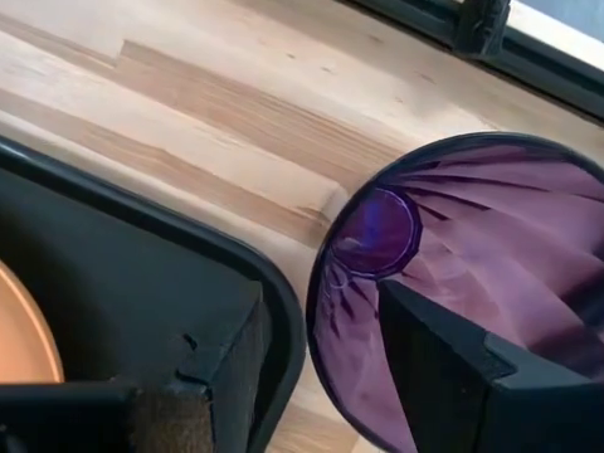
camera range to the spot at (257, 76) = 247 mm
Euclidean distance the spot at (399, 303) to the spot at (213, 337) = 42 mm
depth reading for the spot at (101, 271) = 257 mm
further back: the spot at (162, 239) or the spot at (213, 337) = the spot at (162, 239)
the spot at (361, 120) depth (from camera) = 253 mm
